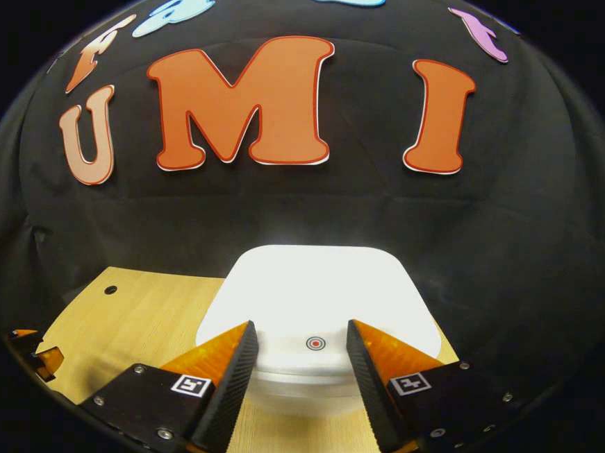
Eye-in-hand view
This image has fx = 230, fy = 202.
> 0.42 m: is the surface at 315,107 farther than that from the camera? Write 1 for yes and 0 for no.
0
